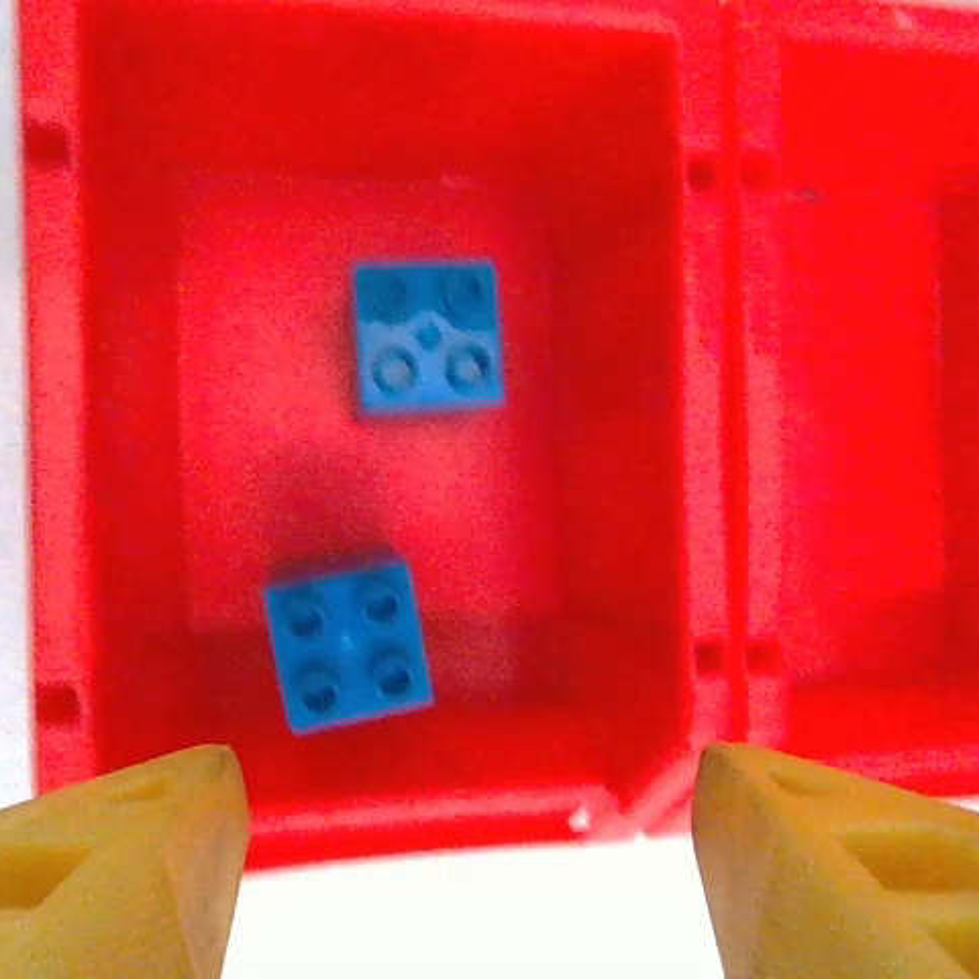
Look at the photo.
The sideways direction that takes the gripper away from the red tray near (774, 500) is left.
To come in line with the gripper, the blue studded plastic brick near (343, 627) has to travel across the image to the right.
